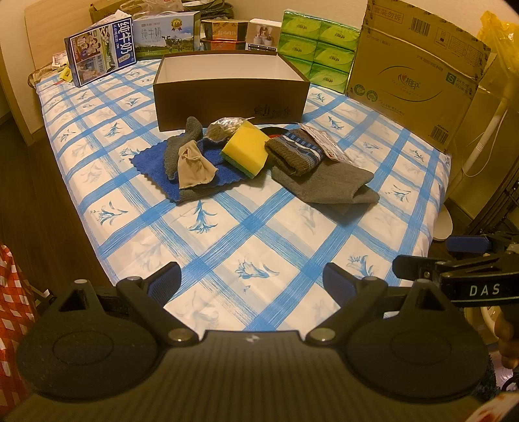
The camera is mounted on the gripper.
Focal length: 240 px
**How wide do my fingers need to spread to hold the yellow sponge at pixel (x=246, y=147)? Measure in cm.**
I'd estimate 7.0 cm.

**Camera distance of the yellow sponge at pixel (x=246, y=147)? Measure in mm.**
I'd estimate 391 mm.

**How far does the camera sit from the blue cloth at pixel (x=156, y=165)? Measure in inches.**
Roughly 16.2 in from the viewpoint.

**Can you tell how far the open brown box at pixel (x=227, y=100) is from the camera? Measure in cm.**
Looks like 48.3 cm.

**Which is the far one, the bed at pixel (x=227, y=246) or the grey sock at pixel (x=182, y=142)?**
The grey sock, I'd say.

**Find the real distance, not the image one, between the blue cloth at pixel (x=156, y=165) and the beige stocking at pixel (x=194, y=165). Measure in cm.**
My estimate is 9.4 cm.

